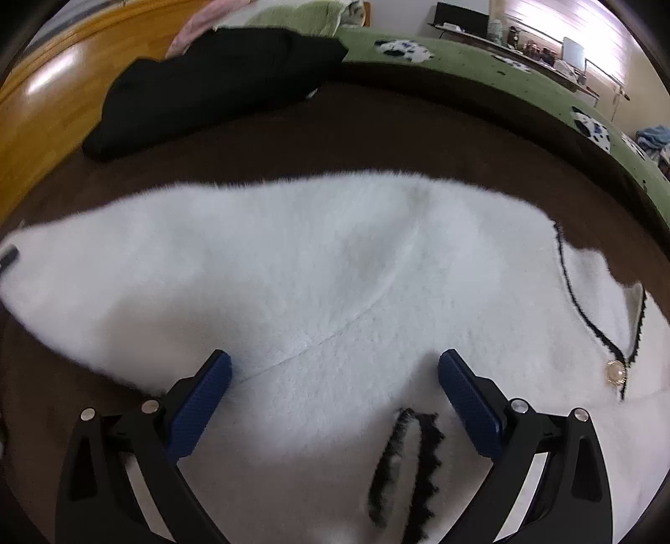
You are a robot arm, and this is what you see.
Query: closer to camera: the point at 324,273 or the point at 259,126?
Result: The point at 324,273.
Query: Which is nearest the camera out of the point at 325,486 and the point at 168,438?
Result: The point at 168,438.
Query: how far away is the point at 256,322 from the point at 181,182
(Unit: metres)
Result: About 0.191 m.
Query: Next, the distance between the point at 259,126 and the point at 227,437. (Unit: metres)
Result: About 0.339 m.
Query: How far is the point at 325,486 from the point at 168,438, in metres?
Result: About 0.060 m.
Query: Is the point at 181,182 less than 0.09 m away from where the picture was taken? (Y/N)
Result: N.
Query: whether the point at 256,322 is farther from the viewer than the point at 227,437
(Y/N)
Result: Y.
